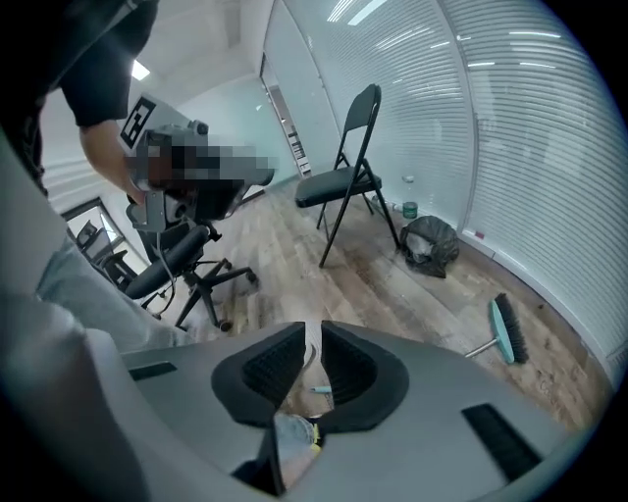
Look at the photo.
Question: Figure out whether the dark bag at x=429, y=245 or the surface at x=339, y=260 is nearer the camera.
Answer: the dark bag at x=429, y=245

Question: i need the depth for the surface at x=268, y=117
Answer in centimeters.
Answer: about 236.8 centimeters

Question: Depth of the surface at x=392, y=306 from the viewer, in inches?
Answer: about 21.1 inches

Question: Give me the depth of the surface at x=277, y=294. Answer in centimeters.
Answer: about 77.5 centimeters

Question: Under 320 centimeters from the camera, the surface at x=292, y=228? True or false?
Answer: true

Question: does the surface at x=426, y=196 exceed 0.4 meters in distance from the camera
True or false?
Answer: true

